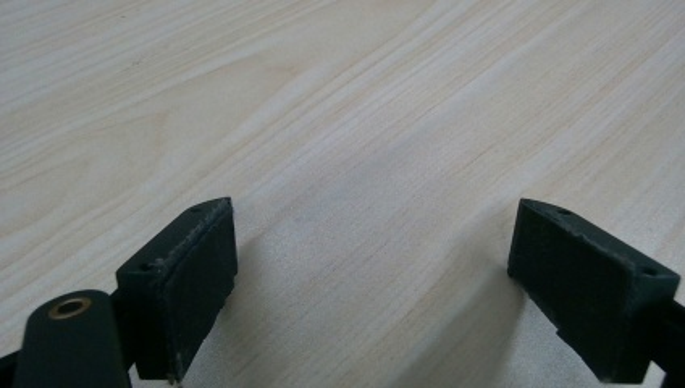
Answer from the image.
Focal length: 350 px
When the spot at pixel (291, 202) and the spot at pixel (596, 296) are compared by distance to the camera, the closer is the spot at pixel (596, 296).
When the spot at pixel (104, 188) and the spot at pixel (579, 67) are compared by distance to the camera, the closer is the spot at pixel (104, 188).
Looking through the camera, the spot at pixel (661, 240) is about 4.5 in away.
From the look of it, the spot at pixel (428, 274) is 4.3 in from the camera.
From the look of it, the spot at pixel (469, 181) is 4.9 in from the camera.
As the crow flies, the spot at pixel (661, 240) to the spot at pixel (579, 67) is 3.0 in.
Measured in 3D, the distance from the spot at pixel (291, 202) to the spot at pixel (469, 181) is 2.5 in.
